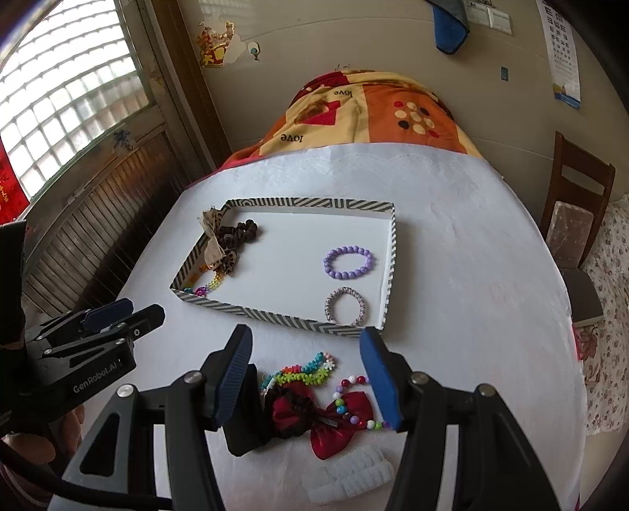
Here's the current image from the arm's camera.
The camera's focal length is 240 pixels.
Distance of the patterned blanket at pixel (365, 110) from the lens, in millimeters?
508 mm.
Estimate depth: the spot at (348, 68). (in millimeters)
532 mm.
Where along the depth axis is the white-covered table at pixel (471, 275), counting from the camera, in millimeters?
296 mm.
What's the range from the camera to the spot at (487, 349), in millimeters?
227 mm.
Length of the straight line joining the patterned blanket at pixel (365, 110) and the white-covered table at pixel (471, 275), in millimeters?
478 mm.
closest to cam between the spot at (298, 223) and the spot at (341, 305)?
The spot at (341, 305).
